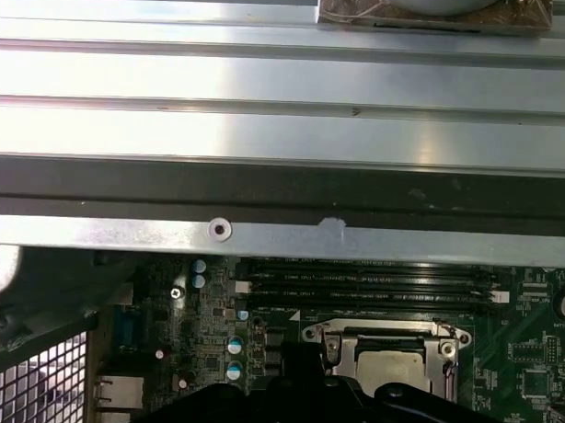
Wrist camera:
Of the two, the spot at pixel (97, 233) and the spot at pixel (53, 407), which one is farther back?
Answer: The spot at pixel (53, 407).
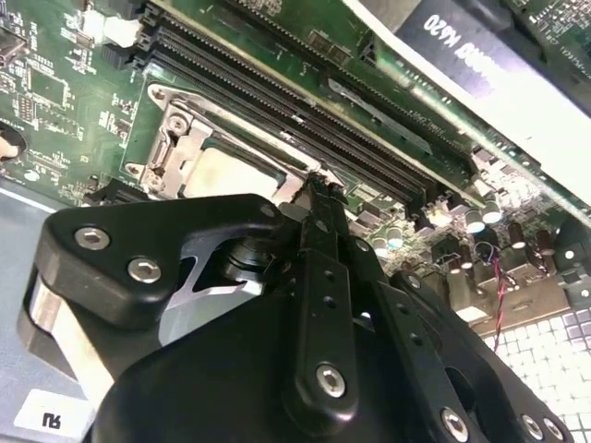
Of the two, the spot at pixel (103, 90) and the spot at pixel (552, 94), which one is farther back?
Answer: The spot at pixel (103, 90).
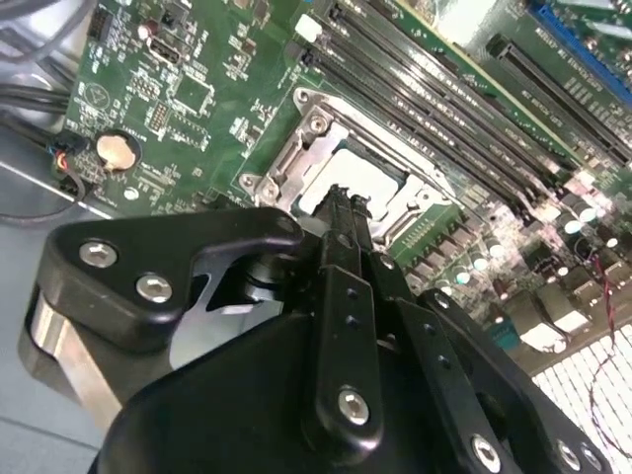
Of the two, the spot at pixel (266, 242) and the spot at pixel (138, 355), which one is farther back?
Answer: The spot at pixel (266, 242).
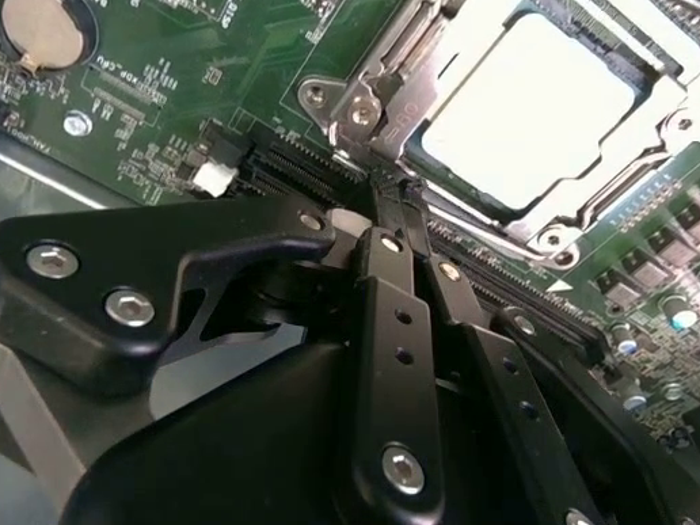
Of the two, the spot at pixel (331, 289) and the spot at pixel (350, 399), which one is farther back?
Answer: The spot at pixel (331, 289).
